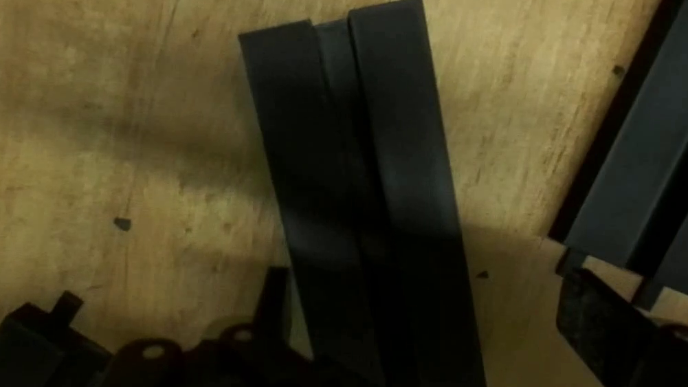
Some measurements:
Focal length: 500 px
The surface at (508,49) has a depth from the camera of 19 cm.
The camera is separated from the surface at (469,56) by 19 cm.
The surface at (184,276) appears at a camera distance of 20 cm.
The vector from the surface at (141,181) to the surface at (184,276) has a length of 4 cm.
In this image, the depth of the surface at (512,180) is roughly 20 cm.
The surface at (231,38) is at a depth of 19 cm.
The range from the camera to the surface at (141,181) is 19 cm.
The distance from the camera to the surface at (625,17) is 19 cm.
